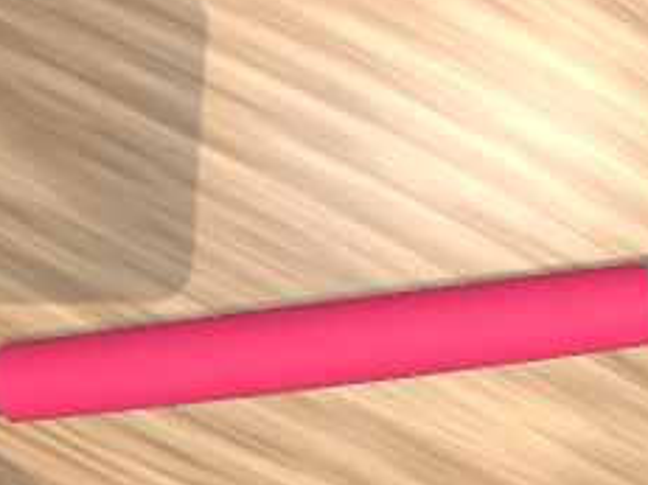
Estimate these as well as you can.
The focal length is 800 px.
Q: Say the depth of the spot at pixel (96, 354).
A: Roughly 11.0 centimetres from the viewpoint.
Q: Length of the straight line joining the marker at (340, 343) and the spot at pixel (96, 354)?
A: Best guess: 3.5 centimetres.
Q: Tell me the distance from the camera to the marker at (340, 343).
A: 10.7 centimetres, roughly.
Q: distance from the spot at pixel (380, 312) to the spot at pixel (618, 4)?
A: About 5.9 centimetres apart.
